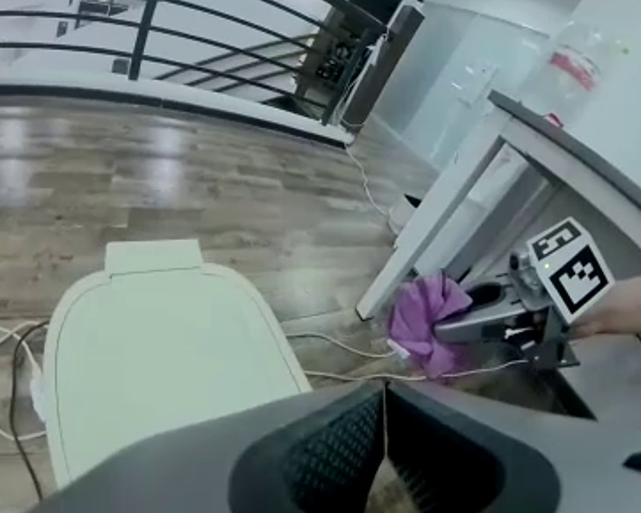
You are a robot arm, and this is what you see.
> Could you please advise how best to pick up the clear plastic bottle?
Grip it gently around its middle and keep it upright, so that it isn't crushed or tipped over.
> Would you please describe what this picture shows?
Above a wood-look floor with loose cables, a dark gripper is in the foreground beside a pale green seat-like object, while a hand-held device with black-and-white markers is at a crumpled purple item near a table, with a dark railing in the background.
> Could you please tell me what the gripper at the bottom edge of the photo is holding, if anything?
Nothing that can be seen
> What distance separates the surface at column 512, row 61 from the spot at column 162, row 348? Roughly is fine.
roughly 4128 mm
